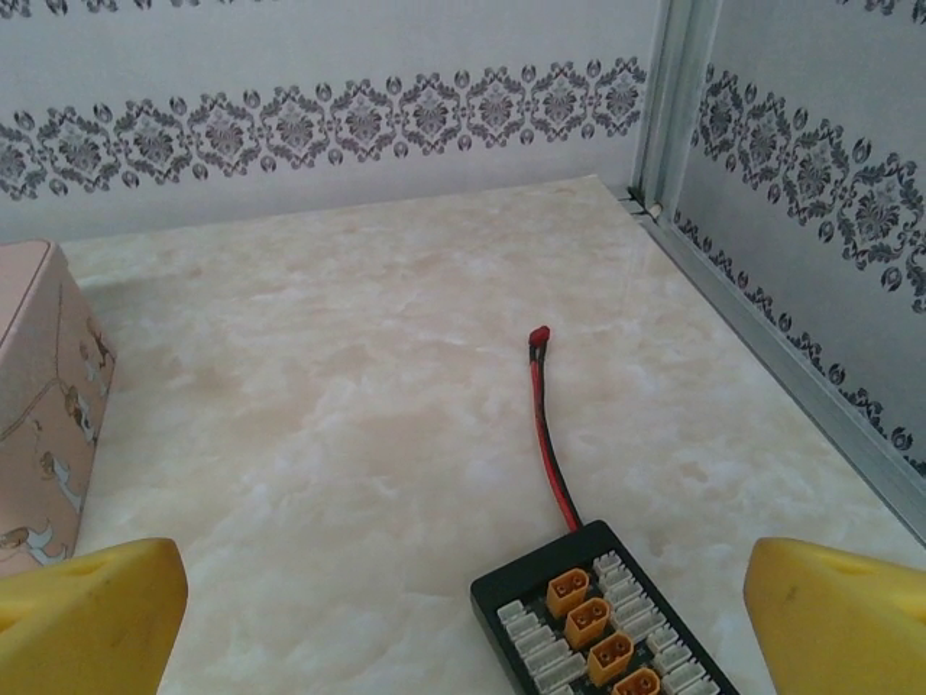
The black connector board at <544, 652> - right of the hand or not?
Yep
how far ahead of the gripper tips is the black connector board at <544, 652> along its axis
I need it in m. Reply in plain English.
The gripper's remaining advance to be level with the black connector board at <544, 652> is 0.072 m.
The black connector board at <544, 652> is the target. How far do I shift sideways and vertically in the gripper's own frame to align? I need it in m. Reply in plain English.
In the end effector's frame, pointing the fingers straight at the black connector board at <544, 652> calls for a shift of 0.030 m to the right and 0.119 m down.
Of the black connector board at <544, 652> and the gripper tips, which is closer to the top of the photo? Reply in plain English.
The gripper tips are nearer the top of the photo than the black connector board at <544, 652>.
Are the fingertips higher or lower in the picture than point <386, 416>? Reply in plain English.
The fingertips are lower in the picture.
